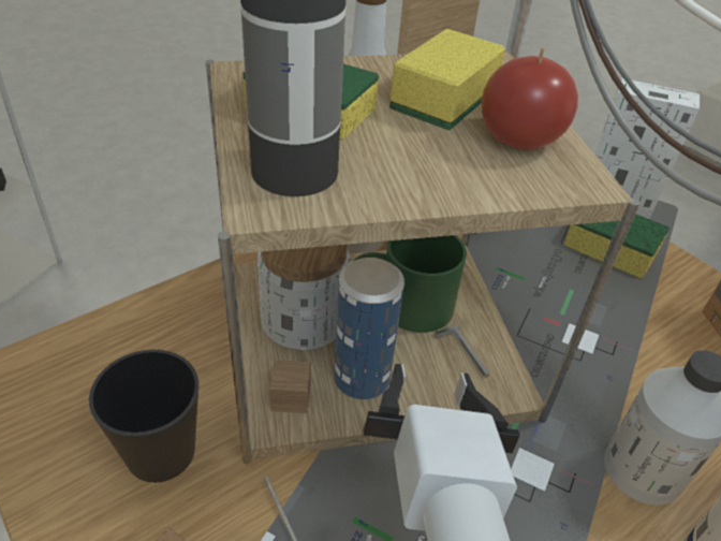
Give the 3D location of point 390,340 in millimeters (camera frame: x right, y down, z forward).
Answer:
(25, 59, 558)

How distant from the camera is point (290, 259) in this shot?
1.913 feet

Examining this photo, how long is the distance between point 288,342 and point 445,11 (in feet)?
7.680

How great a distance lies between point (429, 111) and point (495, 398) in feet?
0.903

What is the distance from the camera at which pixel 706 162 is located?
21.61 inches

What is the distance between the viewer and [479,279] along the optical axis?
2.415 ft

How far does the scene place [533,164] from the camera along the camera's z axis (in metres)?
0.478

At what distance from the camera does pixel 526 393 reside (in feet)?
2.045

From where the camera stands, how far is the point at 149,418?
57.9cm

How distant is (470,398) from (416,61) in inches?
9.99

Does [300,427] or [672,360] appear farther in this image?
[672,360]

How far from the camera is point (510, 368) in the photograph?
0.644m

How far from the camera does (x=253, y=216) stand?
1.361ft

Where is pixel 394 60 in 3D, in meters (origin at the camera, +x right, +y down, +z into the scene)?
(0.030, -0.188, 0.592)

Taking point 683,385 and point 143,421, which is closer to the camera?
point 683,385

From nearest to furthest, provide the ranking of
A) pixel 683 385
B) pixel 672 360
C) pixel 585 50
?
pixel 683 385, pixel 585 50, pixel 672 360

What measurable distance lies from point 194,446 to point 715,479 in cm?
45.7
